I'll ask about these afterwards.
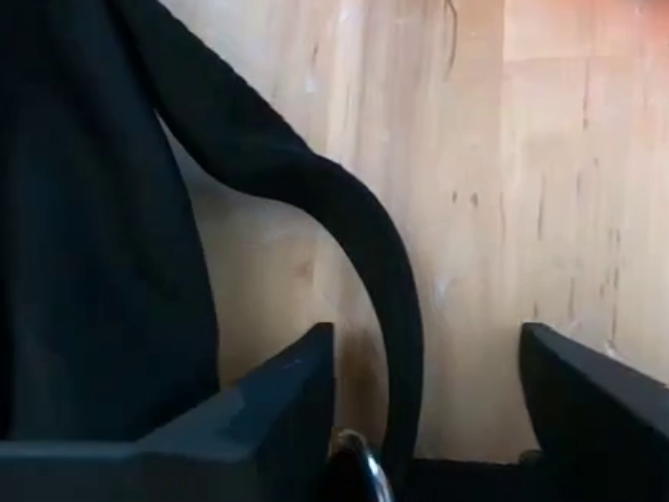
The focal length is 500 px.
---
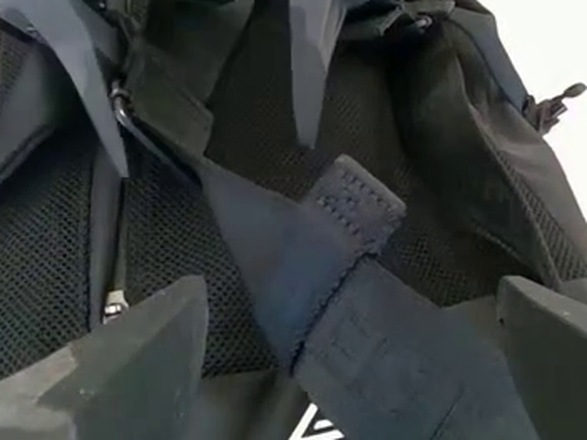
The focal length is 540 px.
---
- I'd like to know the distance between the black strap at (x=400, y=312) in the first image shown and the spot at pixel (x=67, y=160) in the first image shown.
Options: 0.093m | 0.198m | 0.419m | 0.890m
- 0.093m
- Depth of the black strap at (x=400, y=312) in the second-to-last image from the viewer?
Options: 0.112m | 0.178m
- 0.112m
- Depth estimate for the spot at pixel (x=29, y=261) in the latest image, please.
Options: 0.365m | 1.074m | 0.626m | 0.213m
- 0.213m
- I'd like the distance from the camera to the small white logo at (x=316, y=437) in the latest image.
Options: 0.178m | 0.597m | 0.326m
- 0.178m
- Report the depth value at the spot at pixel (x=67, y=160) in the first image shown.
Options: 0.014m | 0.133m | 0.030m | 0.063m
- 0.133m
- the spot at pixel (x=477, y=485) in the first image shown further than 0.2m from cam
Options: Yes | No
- No
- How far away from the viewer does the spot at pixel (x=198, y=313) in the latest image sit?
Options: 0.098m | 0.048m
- 0.098m
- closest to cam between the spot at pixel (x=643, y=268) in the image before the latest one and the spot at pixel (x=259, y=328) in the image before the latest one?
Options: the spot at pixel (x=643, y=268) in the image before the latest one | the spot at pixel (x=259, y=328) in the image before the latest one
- the spot at pixel (x=643, y=268) in the image before the latest one
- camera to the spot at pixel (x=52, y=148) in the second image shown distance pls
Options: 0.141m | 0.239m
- 0.239m
